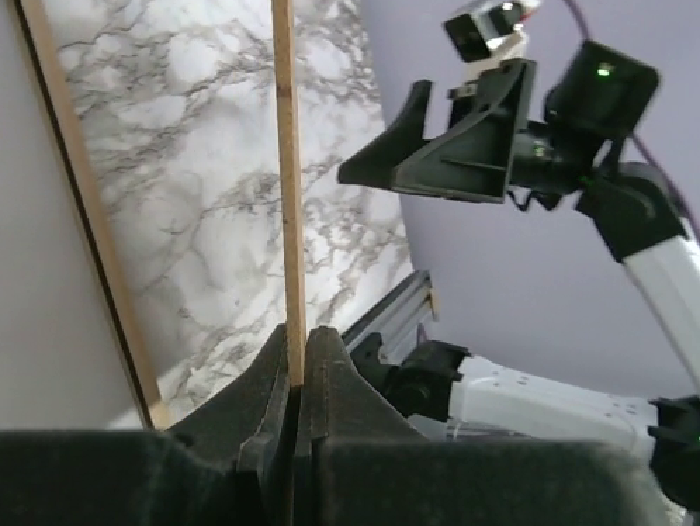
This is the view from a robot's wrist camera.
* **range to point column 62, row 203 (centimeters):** 37.5
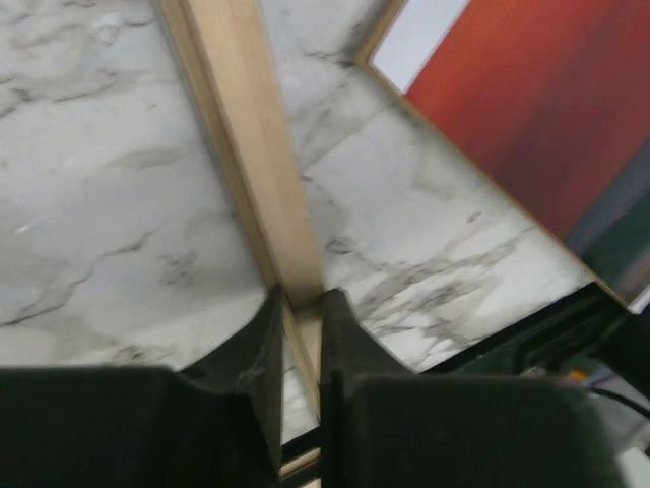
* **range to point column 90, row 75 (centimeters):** 9.7
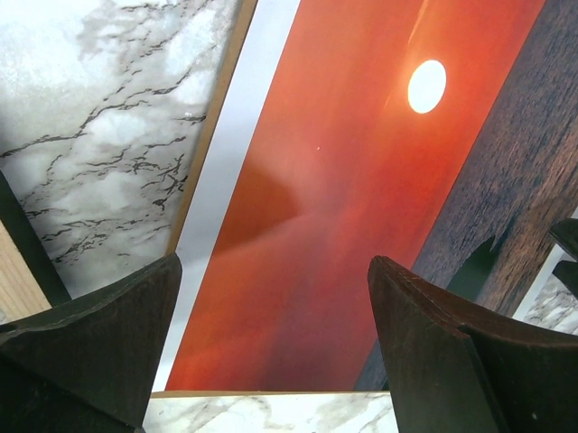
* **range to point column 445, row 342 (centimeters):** 7.8
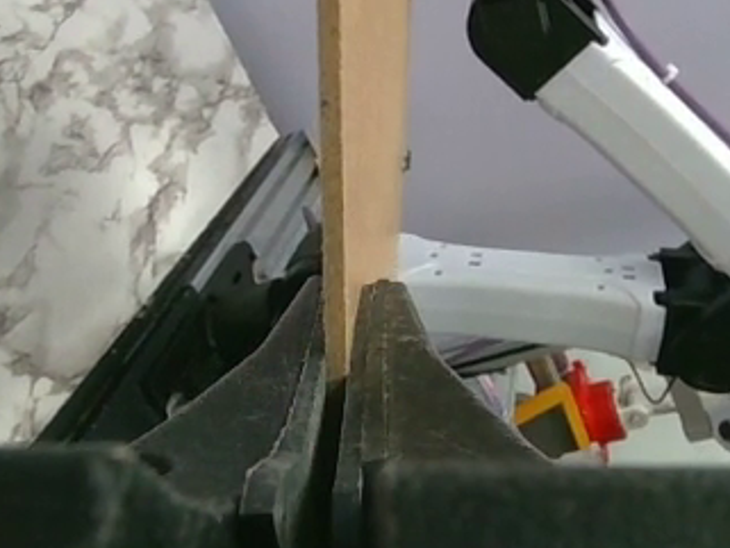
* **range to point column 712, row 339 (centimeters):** 55.2
